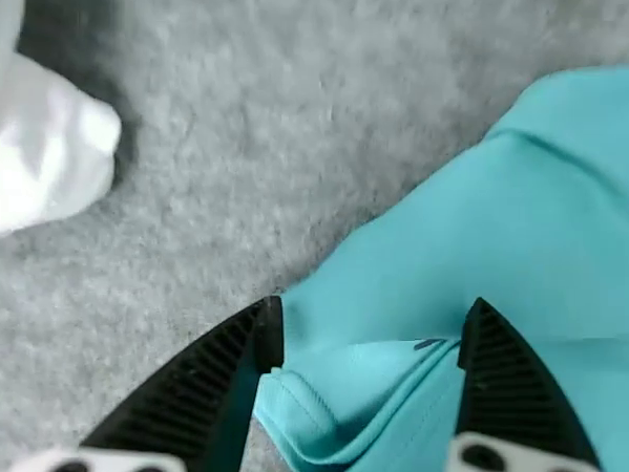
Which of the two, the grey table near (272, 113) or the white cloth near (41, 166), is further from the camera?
grey table

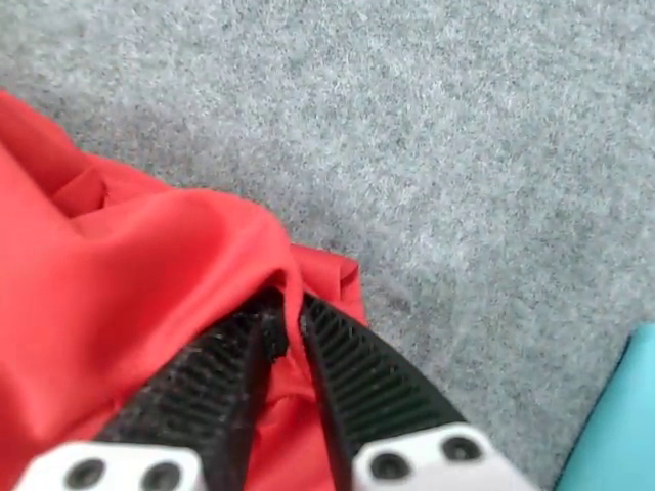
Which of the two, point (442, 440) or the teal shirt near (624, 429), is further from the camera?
teal shirt near (624, 429)

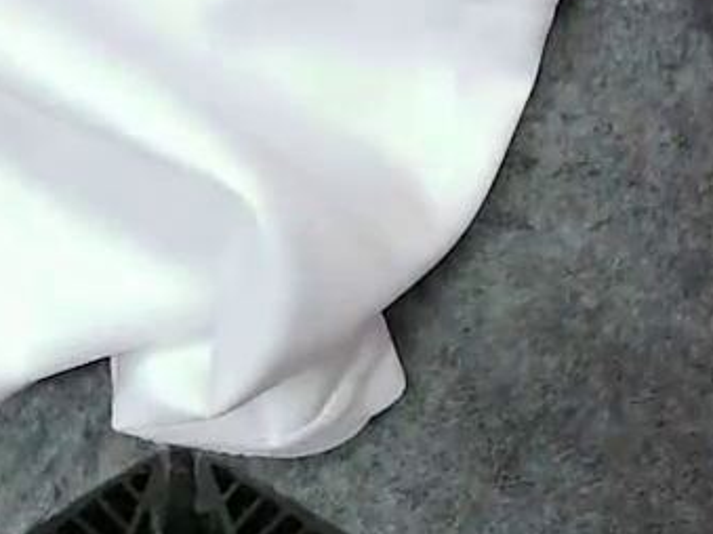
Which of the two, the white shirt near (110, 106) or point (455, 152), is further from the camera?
point (455, 152)

